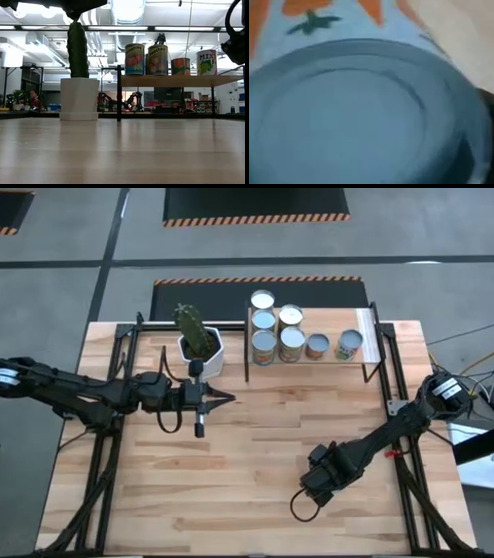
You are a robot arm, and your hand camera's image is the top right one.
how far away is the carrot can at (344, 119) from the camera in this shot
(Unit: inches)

The camera is 3.9 in from the carrot can at (344, 119).

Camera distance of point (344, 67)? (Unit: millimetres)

I'd estimate 92 mm.

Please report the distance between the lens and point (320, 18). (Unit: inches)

I'd say 3.5 in.

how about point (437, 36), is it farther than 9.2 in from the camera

no

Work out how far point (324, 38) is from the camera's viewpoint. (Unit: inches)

Point (324, 38) sits about 3.4 in away.

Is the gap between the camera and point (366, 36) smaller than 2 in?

no

